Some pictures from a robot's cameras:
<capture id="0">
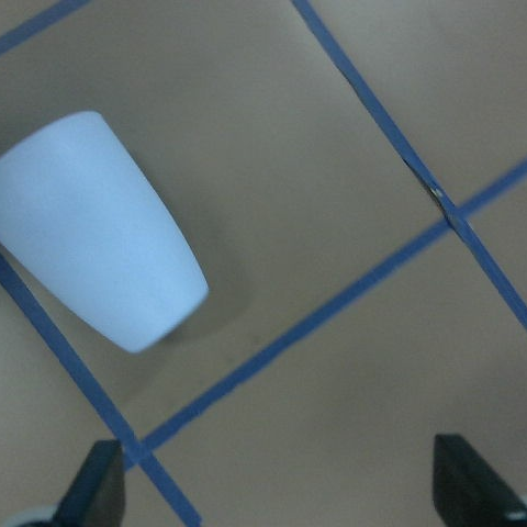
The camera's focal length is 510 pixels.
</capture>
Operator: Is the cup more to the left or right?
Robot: left
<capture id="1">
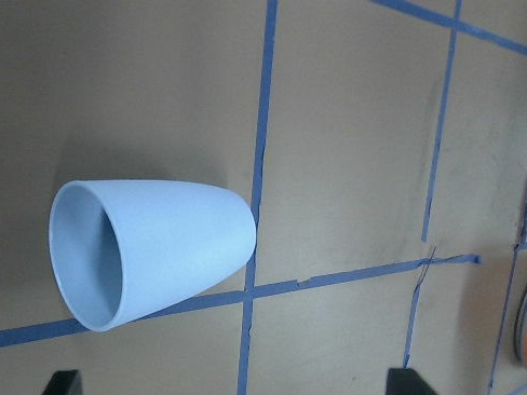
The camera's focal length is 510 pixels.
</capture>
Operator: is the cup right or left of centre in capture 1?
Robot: left
